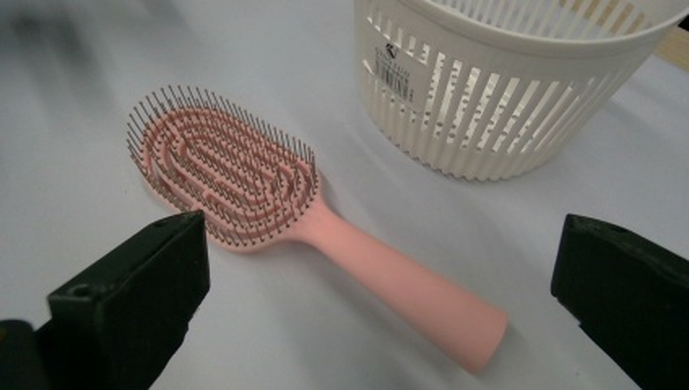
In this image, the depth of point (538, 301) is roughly eighteen centimetres.
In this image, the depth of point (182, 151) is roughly twenty-one centimetres.
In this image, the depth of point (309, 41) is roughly twenty-nine centimetres.
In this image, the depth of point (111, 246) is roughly twenty centimetres.
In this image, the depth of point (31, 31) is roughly thirty centimetres.
